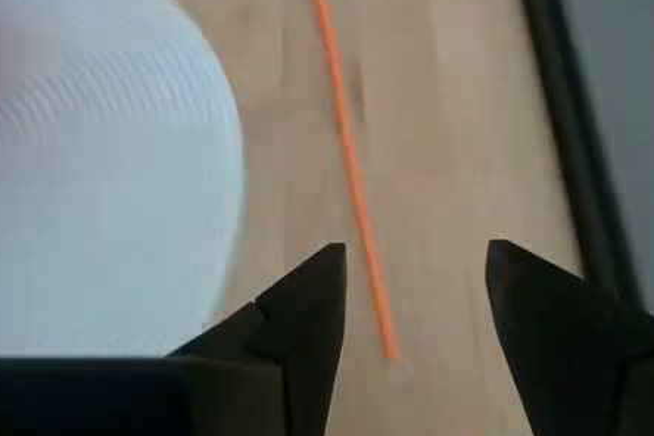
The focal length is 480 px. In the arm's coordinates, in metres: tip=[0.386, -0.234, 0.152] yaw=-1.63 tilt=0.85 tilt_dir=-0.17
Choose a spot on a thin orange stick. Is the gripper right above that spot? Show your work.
Thin orange stick: pixel (382, 298)
Spot straight below the gripper: (356, 348)
Offset right in the picture: about 0.014 m
Offset up in the picture: about 0.025 m
Picture right, in the arm's axes = (cos(yaw), sin(yaw)) = (cos(-1.63), sin(-1.63)) = (-0.059, -0.998)
Picture up, in the arm's axes = (-sin(yaw), cos(yaw)) = (0.998, -0.059)
Move = offset right * picture right + offset up * picture up = 0.014 * (-0.059, -0.998) + 0.025 * (0.998, -0.059) = (0.024, -0.015) m
New position = tip + move = (0.386, -0.234) + (0.024, -0.015) = (0.410, -0.249) m
Length of the move = sqrt(0.024^2 + (-0.015)^2) = 0.028 m
Lined up (within 0.02 m)? 0.028 >= 0.02, so no
